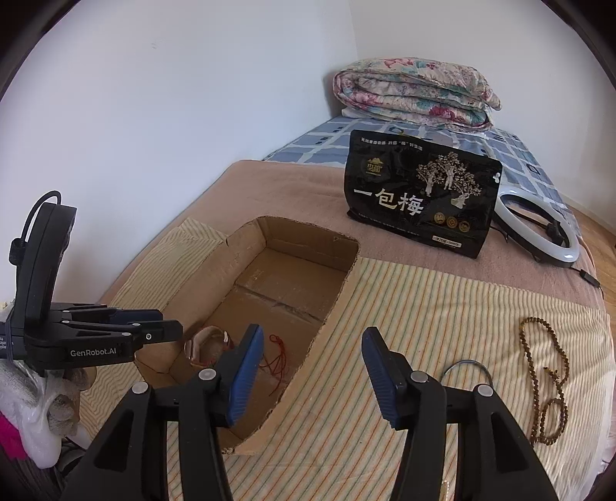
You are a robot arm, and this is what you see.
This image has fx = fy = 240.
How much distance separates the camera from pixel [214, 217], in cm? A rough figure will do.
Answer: Its depth is about 46cm.
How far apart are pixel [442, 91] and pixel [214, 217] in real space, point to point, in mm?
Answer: Roughly 976mm.
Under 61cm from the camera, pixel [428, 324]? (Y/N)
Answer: Y
